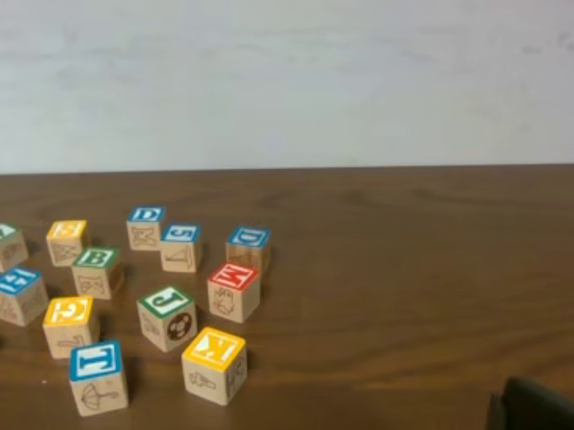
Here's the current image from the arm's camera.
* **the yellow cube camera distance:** 298 mm
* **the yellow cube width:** 43 mm
